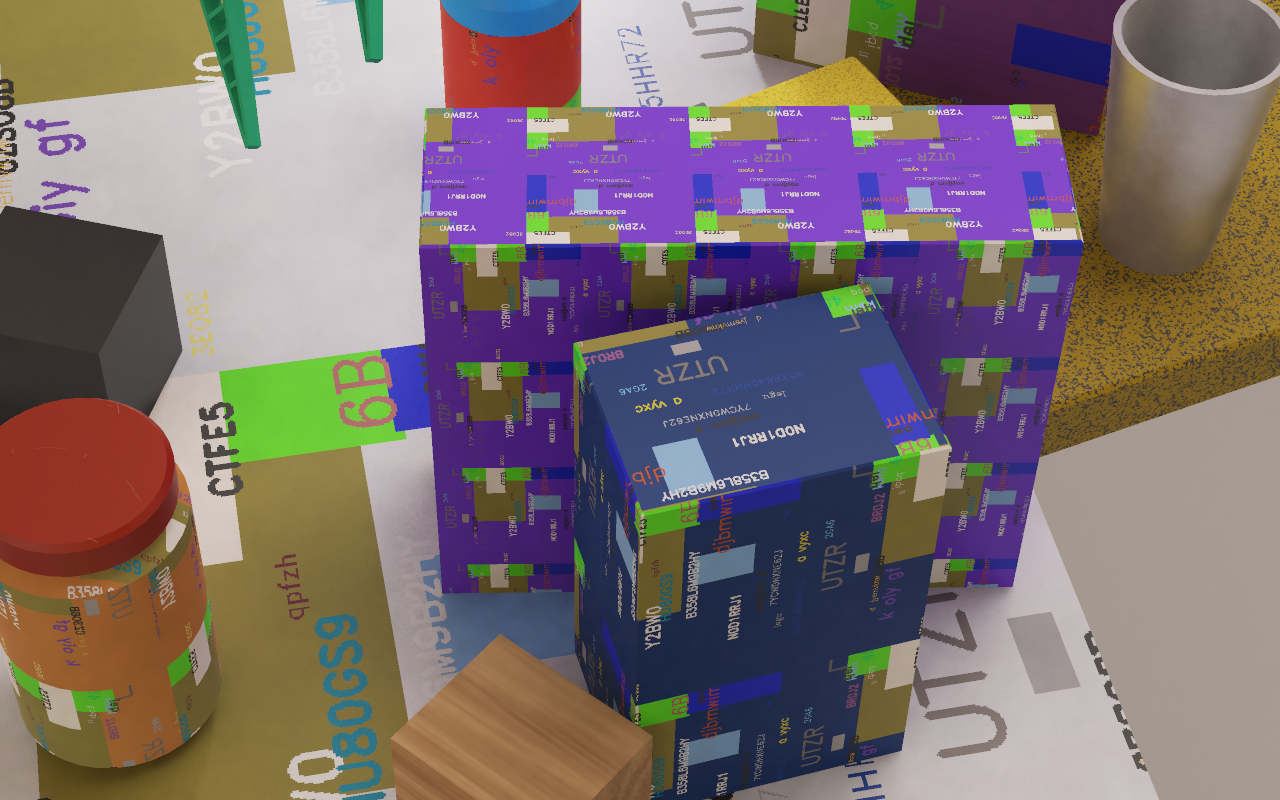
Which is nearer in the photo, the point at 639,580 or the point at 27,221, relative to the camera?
the point at 639,580

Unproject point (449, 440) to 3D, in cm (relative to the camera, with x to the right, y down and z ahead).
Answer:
(-6.1, 1.3, 80.7)

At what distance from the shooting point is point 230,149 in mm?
1018

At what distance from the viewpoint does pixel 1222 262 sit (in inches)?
38.76

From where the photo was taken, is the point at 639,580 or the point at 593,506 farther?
the point at 593,506

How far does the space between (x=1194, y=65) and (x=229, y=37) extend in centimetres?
36.8

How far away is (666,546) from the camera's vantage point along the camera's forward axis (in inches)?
27.85

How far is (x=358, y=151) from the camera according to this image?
1.019 m

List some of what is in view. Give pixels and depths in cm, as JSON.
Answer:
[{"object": "cube", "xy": [82, 313], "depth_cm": 87.1}, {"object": "jar", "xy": [102, 585], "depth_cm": 74.5}]

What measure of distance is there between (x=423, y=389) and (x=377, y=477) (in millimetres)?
45

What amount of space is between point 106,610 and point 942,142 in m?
0.293

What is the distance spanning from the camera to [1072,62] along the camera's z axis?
1.009m

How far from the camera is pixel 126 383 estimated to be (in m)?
0.890

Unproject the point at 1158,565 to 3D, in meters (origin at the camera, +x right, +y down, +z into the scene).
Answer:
(0.432, 0.138, 2.082)

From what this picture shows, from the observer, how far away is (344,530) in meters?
0.886

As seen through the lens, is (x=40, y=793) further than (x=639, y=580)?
Yes

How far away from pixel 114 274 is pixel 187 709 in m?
0.168

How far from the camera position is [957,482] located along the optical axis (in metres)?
0.830
